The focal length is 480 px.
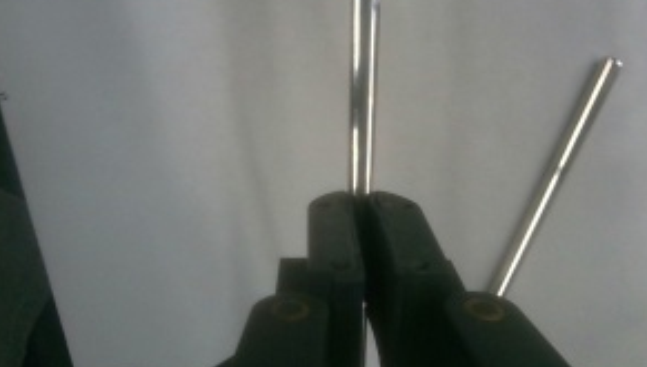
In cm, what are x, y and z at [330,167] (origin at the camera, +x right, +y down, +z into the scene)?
(0.2, -0.6, 18.0)

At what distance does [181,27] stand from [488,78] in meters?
0.116

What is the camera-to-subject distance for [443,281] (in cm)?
7.3

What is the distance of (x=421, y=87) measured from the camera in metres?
0.184

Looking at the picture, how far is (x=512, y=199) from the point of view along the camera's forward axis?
18.9 centimetres

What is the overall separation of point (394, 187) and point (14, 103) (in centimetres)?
13.9

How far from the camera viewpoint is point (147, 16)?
0.172 metres

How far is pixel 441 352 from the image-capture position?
2.81 inches

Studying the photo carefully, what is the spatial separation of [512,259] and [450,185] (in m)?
0.038

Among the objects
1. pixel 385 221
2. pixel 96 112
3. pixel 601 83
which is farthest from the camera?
pixel 601 83

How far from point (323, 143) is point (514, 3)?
0.091 metres

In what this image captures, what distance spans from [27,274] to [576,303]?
242mm

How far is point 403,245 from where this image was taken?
80 millimetres

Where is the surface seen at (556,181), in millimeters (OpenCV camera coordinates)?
(92, -1, 191)

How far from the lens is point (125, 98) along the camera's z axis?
171 mm

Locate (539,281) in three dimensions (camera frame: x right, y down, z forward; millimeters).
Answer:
(85, 39, 191)

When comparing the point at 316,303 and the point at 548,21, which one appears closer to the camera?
the point at 316,303

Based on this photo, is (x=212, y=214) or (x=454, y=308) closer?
(x=454, y=308)

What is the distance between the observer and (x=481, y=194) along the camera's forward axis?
18.7 centimetres

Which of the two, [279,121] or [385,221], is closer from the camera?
[385,221]

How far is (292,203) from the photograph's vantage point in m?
0.179

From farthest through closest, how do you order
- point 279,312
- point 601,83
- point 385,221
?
point 601,83
point 385,221
point 279,312
